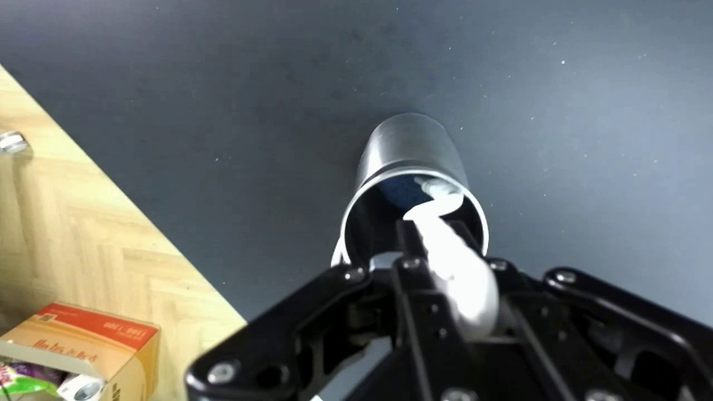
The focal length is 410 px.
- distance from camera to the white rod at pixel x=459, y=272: 12.8 cm.
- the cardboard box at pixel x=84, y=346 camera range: 135.5 cm.
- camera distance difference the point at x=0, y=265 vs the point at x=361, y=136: 105.6 cm.
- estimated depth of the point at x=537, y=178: 45.0 cm.
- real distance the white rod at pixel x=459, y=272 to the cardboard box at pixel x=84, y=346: 161.0 cm.
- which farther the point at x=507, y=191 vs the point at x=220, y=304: The point at x=220, y=304.
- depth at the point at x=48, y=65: 46.7 cm.
